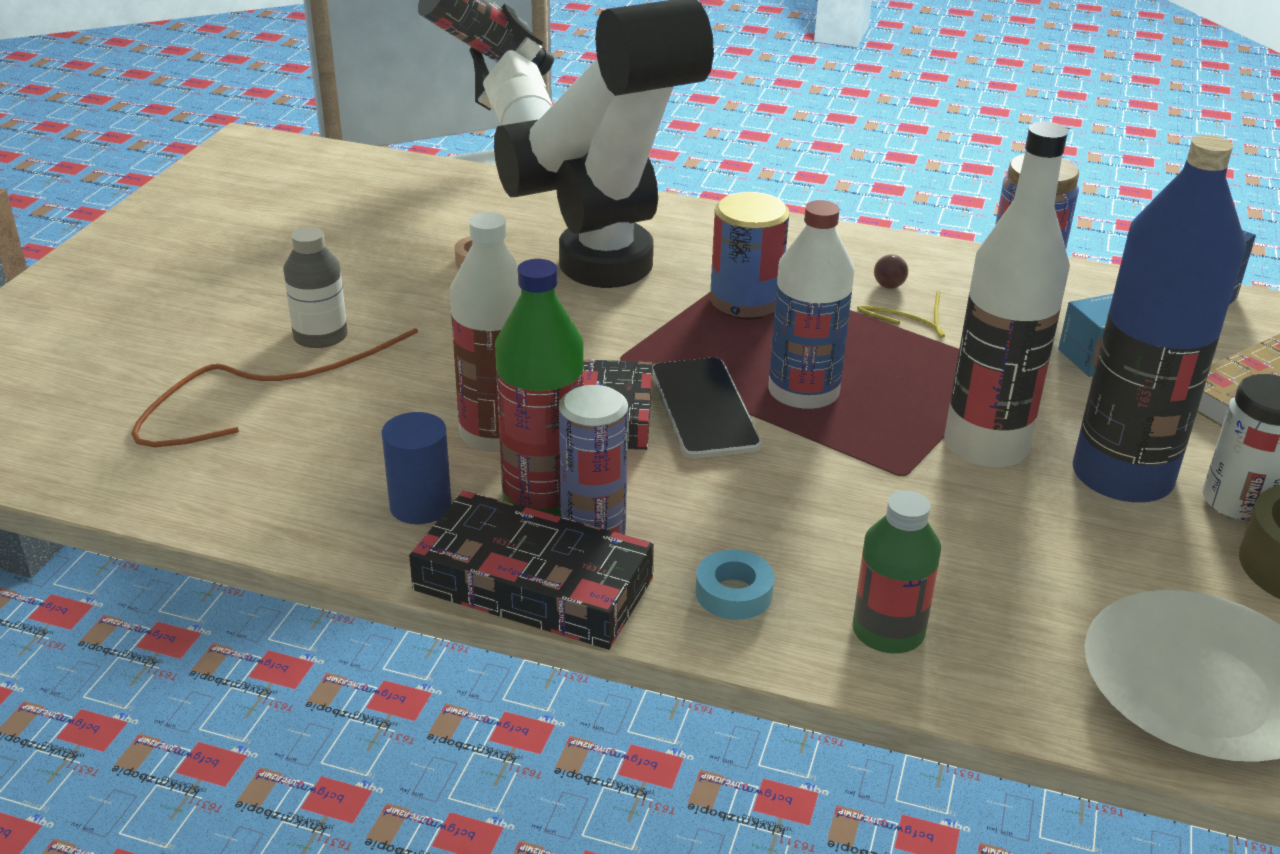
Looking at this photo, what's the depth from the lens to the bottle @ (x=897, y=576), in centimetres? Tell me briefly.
The depth is 102.1 centimetres.
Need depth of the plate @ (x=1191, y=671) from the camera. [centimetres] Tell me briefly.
Roughly 104.9 centimetres from the viewpoint.
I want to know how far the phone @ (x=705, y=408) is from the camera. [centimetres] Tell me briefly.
I'd say 130.5 centimetres.
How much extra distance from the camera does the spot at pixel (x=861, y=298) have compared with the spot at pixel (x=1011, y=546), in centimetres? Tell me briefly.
32.4 centimetres more distance.
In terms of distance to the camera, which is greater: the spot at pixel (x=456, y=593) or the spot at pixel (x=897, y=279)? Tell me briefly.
The spot at pixel (x=897, y=279), by depth.
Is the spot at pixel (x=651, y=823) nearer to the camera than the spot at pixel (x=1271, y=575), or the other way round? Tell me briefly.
The spot at pixel (x=1271, y=575) is nearer.
